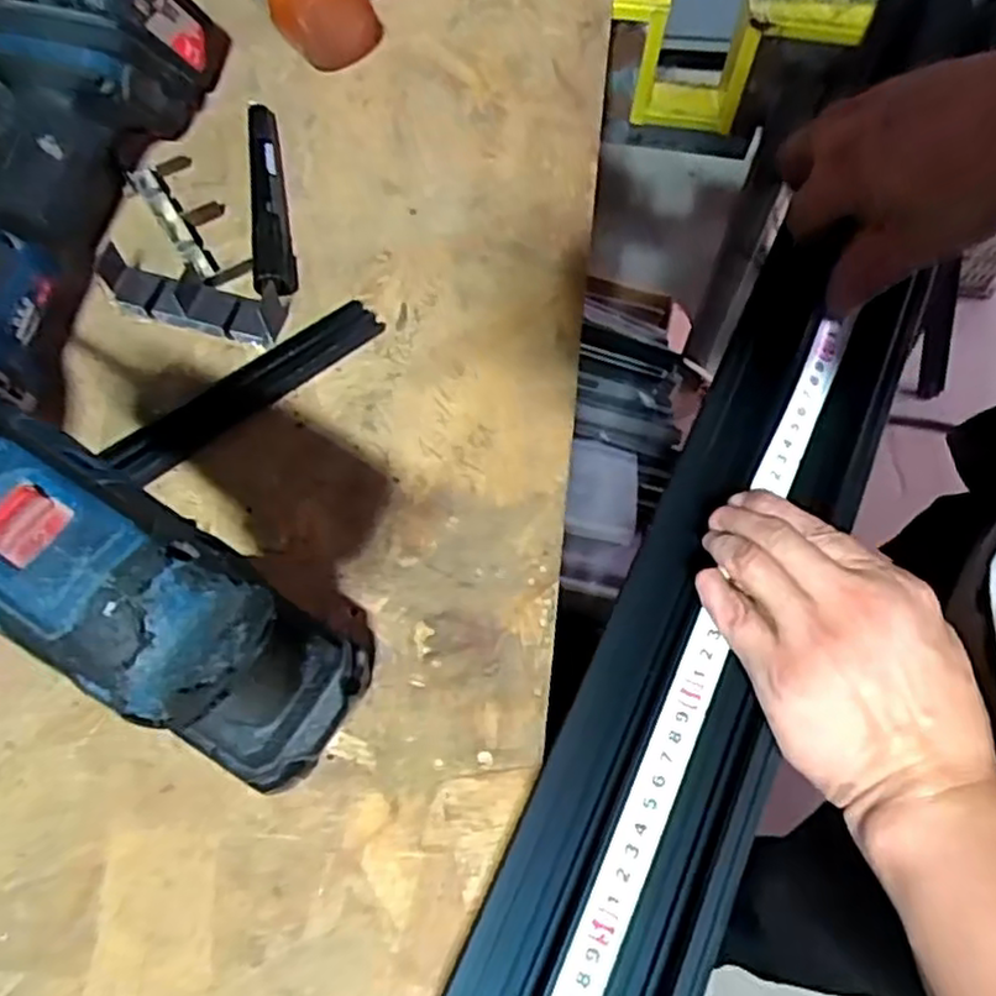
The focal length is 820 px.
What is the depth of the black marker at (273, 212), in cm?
49.8
